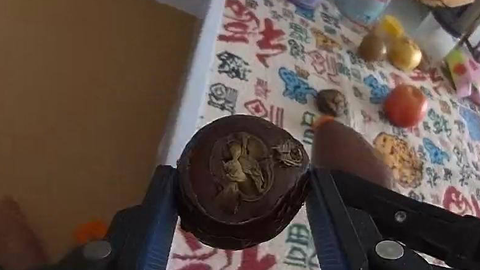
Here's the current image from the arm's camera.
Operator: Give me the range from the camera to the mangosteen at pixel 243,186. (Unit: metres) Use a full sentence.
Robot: The camera is separated from the mangosteen at pixel 243,186 by 0.109 metres.
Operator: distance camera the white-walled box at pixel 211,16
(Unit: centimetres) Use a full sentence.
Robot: Measured from the camera, the white-walled box at pixel 211,16 is 36.5 centimetres away.
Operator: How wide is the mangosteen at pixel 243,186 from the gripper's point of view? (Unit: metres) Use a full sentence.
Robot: The mangosteen at pixel 243,186 measures 0.040 metres across.
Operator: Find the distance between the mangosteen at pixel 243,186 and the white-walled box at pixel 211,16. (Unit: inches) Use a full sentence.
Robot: The Euclidean distance from the mangosteen at pixel 243,186 to the white-walled box at pixel 211,16 measures 10.8 inches.
